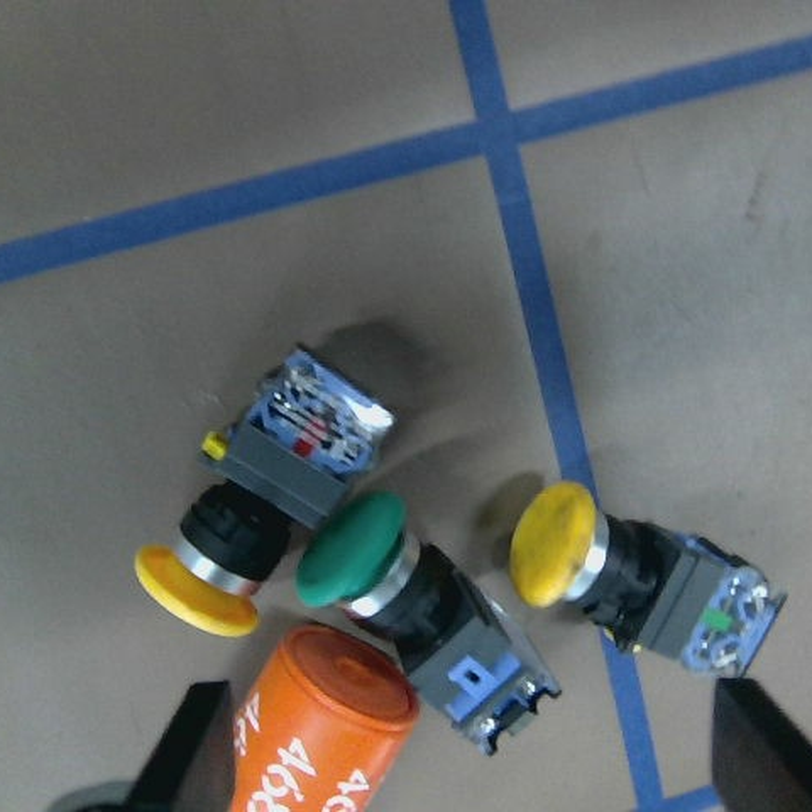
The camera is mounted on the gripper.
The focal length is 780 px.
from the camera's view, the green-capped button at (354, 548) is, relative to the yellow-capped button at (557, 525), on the left.
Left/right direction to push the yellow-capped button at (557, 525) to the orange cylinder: left.
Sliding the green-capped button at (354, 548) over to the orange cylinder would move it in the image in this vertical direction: down.
